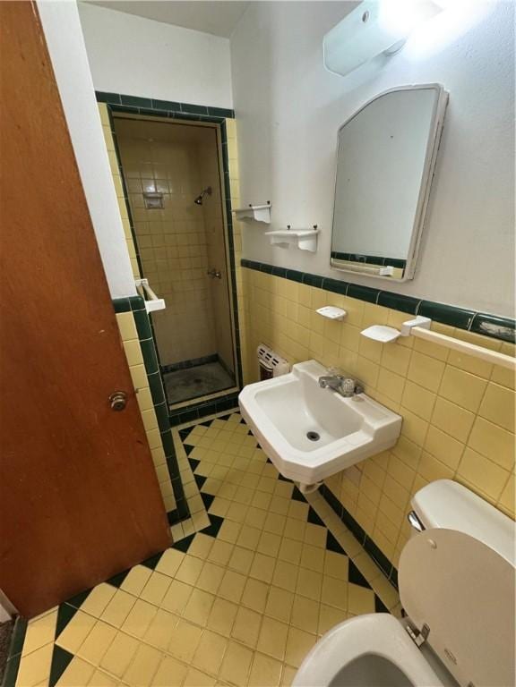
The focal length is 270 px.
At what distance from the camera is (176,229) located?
8.37ft

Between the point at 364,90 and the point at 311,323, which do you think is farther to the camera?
the point at 311,323

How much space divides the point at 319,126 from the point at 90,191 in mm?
892

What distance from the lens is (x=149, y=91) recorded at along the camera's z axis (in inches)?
59.2

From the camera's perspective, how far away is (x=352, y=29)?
732 mm

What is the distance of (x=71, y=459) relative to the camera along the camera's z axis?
2.99 feet

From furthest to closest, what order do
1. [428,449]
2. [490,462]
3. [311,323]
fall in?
[311,323]
[428,449]
[490,462]

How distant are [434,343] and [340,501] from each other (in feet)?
3.35

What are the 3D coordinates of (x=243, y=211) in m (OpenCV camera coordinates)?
(-0.09, -0.80, 1.62)

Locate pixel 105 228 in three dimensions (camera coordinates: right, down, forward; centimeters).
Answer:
(-50, -37, 87)

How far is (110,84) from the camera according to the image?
4.69 ft

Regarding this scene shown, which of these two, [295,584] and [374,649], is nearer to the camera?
[374,649]

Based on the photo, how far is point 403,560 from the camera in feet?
2.46

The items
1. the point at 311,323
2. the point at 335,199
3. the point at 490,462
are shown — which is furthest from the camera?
the point at 311,323

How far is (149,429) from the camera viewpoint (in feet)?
3.83

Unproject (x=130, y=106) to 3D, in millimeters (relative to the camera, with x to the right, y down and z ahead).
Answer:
(-705, -1314, 1487)

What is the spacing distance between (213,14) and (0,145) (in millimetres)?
1520

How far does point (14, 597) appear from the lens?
1.01m

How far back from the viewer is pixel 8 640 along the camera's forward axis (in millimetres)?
1042

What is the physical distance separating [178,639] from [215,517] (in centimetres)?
47

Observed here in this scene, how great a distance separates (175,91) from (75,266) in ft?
4.93

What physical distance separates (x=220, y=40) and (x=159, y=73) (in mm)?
428

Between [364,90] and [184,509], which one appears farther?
[184,509]
